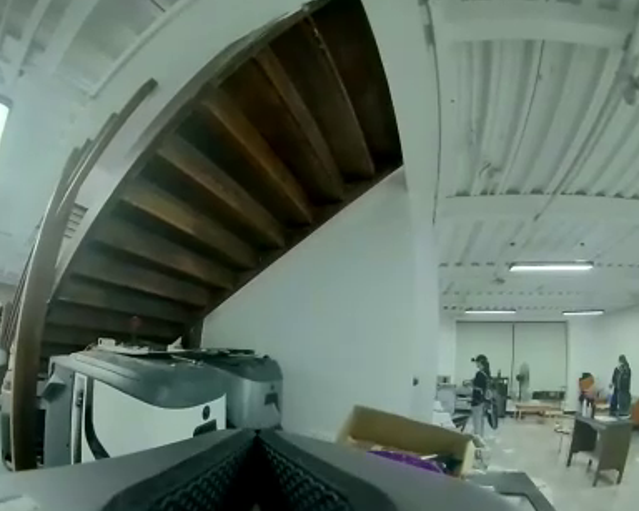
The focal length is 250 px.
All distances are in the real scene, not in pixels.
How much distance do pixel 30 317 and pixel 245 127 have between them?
1.59m

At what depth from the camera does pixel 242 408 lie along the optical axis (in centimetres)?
106.4

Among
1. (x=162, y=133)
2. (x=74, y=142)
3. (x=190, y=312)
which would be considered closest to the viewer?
(x=162, y=133)

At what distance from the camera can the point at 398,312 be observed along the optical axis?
5.258 ft

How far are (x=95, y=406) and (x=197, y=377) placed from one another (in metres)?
0.34

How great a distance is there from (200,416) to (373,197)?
5.720 feet

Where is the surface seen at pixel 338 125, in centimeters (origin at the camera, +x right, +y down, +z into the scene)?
(12.4, -73.1, 140.8)

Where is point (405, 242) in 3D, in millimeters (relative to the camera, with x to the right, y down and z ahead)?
(581, -98, 1742)

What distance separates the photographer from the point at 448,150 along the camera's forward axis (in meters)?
1.52

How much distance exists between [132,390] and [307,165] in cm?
142.2

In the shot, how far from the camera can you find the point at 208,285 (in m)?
1.88

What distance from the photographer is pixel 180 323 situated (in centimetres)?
188.5

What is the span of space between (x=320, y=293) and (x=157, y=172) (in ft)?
4.09

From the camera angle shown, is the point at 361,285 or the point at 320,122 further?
the point at 361,285

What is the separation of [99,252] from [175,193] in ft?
1.90

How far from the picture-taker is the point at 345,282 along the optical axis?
5.686 ft

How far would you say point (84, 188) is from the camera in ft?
4.02

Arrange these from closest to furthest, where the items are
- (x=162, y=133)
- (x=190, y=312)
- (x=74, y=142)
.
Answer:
(x=162, y=133) < (x=74, y=142) < (x=190, y=312)

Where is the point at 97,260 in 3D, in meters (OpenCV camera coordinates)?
(-1.245, -0.027, 1.088)

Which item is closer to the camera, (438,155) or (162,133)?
(162,133)

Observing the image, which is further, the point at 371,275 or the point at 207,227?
the point at 371,275

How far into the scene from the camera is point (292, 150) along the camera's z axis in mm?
1387

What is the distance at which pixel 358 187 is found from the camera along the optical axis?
1858mm
